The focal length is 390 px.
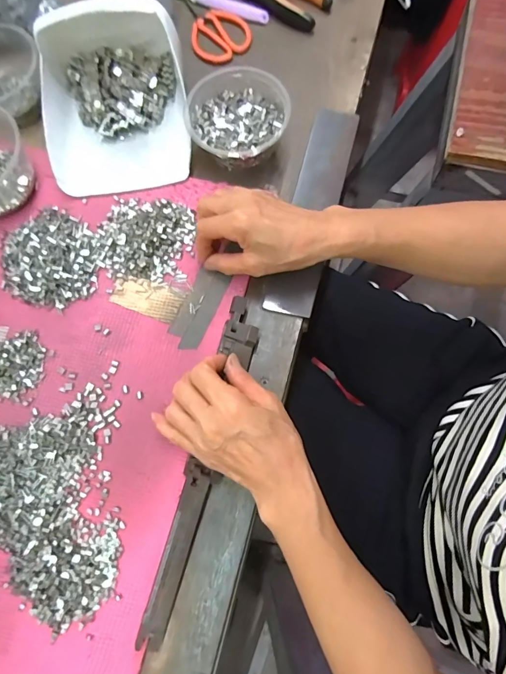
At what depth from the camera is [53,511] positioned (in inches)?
13.46

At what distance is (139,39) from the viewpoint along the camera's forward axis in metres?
0.460

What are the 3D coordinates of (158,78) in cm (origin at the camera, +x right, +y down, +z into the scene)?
(-11.0, -29.9, 46.6)

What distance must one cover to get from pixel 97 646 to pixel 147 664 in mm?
45

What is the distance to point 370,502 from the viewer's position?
0.455 metres

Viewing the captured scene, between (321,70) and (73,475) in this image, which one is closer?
(73,475)

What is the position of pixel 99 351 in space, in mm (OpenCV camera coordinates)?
(-153, 15, 387)

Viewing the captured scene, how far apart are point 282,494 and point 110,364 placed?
209 mm

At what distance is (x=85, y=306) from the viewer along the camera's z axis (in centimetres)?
40.2

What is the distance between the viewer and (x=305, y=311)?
1.294 feet

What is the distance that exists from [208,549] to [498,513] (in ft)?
0.773

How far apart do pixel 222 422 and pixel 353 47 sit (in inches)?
19.09

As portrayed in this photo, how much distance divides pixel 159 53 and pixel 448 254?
0.404 metres

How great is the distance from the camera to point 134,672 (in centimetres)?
30.7

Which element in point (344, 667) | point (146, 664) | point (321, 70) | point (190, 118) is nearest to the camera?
point (344, 667)

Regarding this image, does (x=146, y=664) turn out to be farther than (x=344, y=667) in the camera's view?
Yes

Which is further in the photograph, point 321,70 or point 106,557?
point 321,70

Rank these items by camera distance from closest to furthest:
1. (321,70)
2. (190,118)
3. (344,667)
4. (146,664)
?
(344,667)
(146,664)
(190,118)
(321,70)

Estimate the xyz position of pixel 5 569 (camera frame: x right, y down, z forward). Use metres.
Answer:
(-0.218, 0.205, 0.335)

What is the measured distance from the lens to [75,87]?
465 mm

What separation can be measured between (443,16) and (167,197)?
3.047ft

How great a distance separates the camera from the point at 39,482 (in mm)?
350

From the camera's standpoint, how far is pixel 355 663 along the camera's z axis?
10.57 inches
